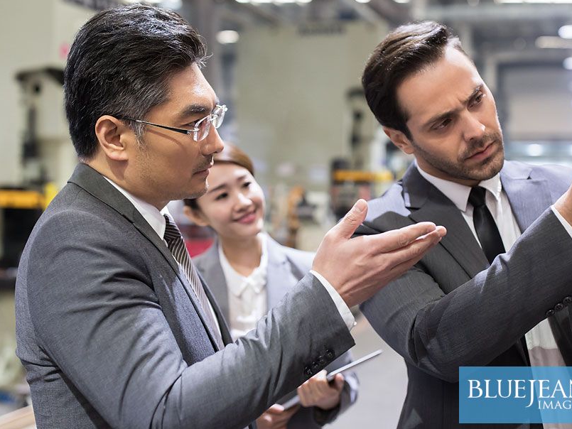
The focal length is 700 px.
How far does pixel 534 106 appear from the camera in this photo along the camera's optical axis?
15708mm

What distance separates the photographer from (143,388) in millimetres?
914

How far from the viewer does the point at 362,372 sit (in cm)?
428

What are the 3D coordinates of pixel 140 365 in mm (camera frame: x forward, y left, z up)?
(925, 190, -197)

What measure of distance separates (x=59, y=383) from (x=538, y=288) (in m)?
0.70

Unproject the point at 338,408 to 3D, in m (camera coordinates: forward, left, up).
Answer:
(1.79, -0.13, -0.49)

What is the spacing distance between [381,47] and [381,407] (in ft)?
8.91

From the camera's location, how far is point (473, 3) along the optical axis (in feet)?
41.8

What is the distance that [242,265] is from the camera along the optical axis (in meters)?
2.20

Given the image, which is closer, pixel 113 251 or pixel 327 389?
pixel 113 251

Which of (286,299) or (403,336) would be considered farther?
(403,336)

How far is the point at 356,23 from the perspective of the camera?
22.2ft

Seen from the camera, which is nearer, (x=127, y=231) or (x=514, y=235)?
(x=127, y=231)

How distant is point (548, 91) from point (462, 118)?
620 inches

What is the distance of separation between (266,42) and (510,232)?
6.08 metres

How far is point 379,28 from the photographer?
6649 mm

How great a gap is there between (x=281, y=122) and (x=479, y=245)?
584cm

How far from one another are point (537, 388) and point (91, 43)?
36.2 inches

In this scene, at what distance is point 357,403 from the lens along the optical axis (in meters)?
3.86

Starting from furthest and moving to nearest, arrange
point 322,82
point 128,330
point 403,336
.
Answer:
point 322,82, point 403,336, point 128,330

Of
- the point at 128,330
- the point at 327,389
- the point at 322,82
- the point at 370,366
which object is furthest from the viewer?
the point at 322,82

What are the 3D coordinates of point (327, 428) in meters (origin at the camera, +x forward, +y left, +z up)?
(3.67, -0.22, -1.12)

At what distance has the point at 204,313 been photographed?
1171mm
